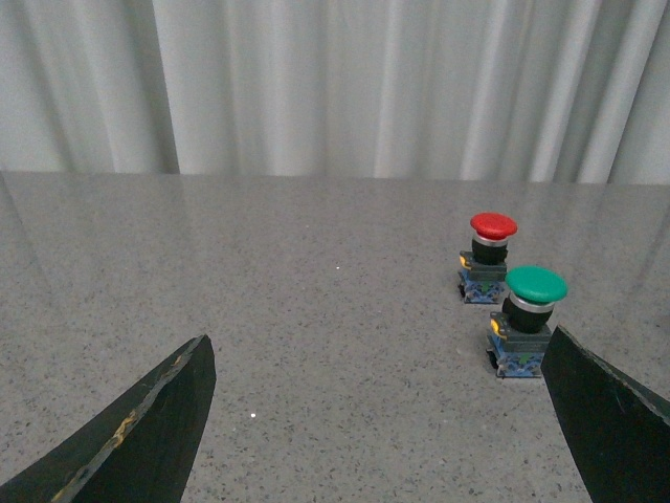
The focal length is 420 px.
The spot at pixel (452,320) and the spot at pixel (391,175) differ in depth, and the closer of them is the spot at pixel (452,320).
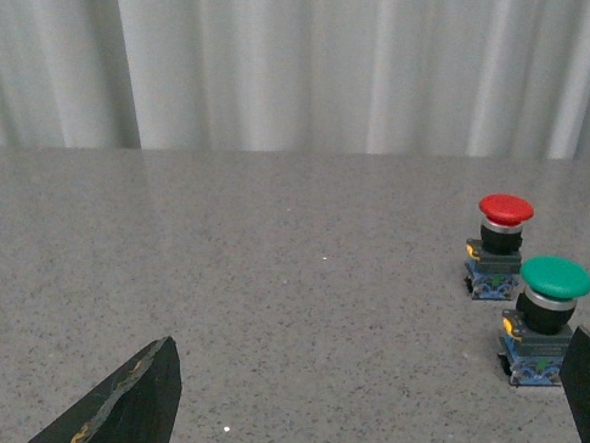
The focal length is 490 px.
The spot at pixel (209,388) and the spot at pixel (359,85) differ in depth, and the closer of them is the spot at pixel (209,388).
